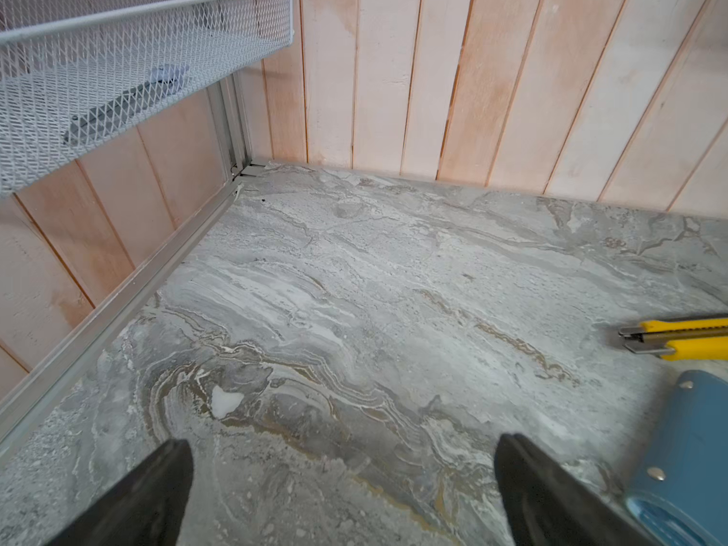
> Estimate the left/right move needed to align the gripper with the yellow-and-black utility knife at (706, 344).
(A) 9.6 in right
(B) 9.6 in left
A
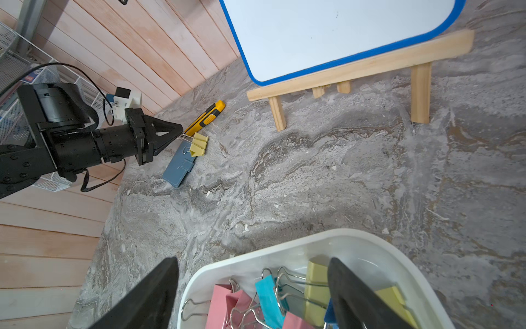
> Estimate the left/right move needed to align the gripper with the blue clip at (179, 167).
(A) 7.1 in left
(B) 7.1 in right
A
